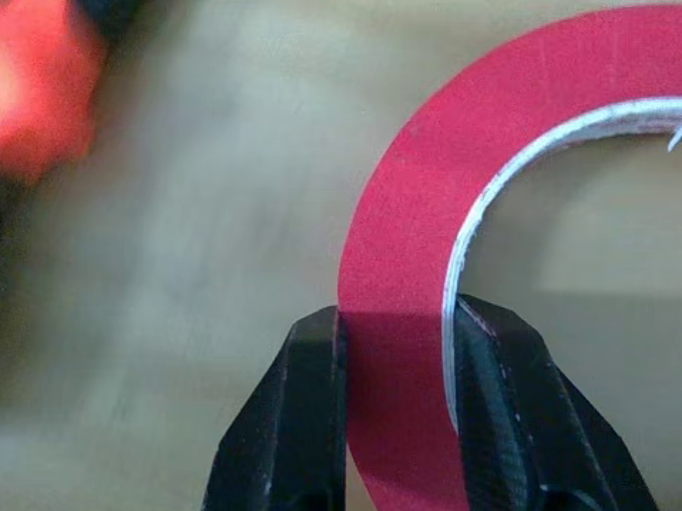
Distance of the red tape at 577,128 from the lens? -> ~9 cm.
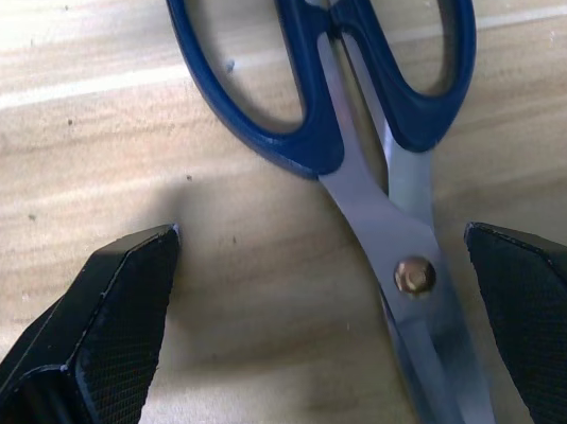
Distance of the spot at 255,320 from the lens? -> ~11 cm.
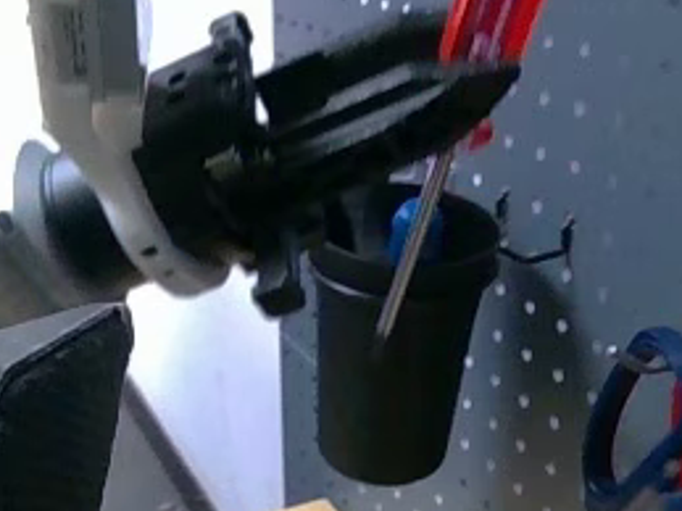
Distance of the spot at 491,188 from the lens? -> ~49 cm.
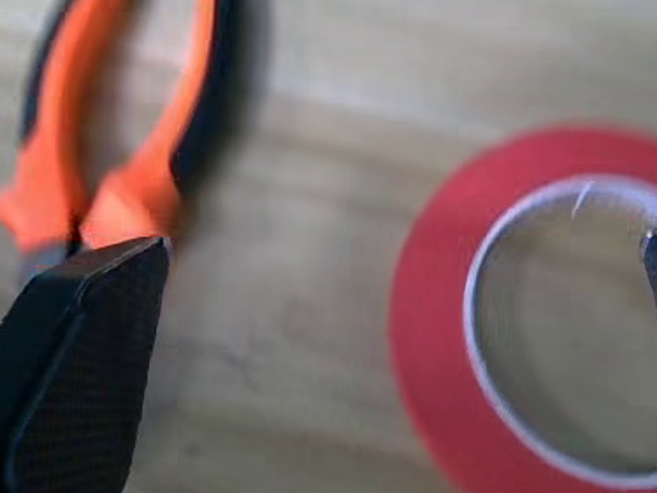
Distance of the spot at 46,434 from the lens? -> ~6 cm.
